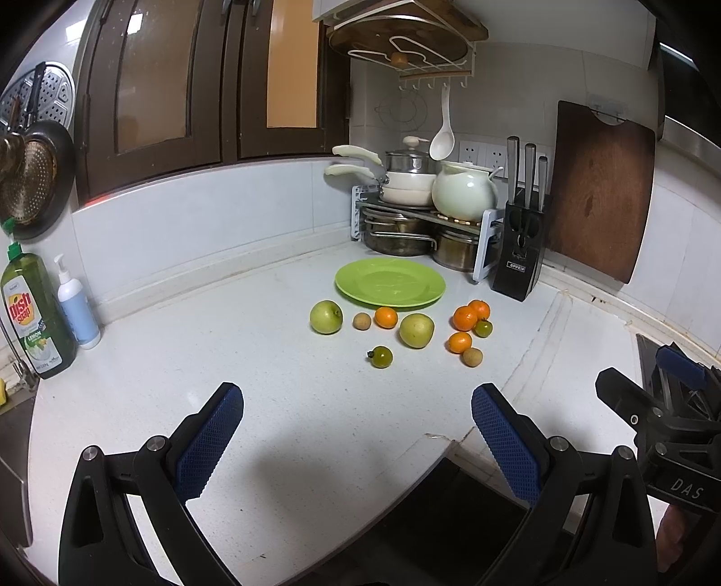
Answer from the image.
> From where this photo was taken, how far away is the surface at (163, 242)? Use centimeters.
around 47.0 centimetres
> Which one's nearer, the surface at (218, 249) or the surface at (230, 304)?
the surface at (230, 304)
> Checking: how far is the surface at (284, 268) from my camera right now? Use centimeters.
around 63.9 centimetres
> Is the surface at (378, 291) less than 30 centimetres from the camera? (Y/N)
N
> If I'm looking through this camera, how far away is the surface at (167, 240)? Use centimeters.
around 47.5 centimetres
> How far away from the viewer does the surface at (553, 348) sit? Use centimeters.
around 38.6 centimetres
